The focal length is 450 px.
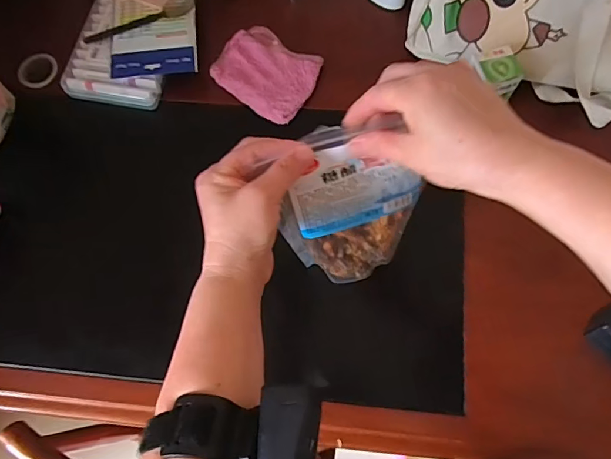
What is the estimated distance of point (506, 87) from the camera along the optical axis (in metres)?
0.546

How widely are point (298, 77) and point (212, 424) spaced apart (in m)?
0.480

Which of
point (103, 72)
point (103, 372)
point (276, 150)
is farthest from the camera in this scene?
point (103, 72)

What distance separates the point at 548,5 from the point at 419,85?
377 millimetres

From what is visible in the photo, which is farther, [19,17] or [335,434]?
[19,17]

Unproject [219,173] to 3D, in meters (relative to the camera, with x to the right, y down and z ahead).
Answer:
(-0.065, -0.043, 0.343)

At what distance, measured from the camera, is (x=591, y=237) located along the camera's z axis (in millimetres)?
258

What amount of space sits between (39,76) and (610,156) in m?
0.795

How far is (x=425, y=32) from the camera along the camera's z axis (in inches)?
23.14

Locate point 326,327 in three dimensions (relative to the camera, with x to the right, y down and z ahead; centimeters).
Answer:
(3.3, 15.8, 72.6)

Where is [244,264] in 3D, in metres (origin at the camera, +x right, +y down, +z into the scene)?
(-0.044, 0.025, 0.321)

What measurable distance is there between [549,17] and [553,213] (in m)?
0.405

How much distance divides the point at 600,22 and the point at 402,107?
38.6 cm

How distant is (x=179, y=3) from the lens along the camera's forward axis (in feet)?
2.034

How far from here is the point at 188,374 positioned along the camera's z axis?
0.282 m

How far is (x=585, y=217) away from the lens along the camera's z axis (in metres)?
0.256

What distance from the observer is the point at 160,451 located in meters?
0.258

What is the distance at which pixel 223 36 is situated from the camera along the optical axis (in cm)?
65.0

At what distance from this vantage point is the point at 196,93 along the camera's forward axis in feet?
2.039

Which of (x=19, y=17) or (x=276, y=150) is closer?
(x=276, y=150)

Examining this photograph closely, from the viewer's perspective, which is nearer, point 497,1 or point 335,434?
point 335,434

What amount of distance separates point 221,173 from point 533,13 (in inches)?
18.01

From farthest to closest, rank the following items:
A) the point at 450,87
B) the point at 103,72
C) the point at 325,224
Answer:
the point at 103,72 > the point at 325,224 > the point at 450,87
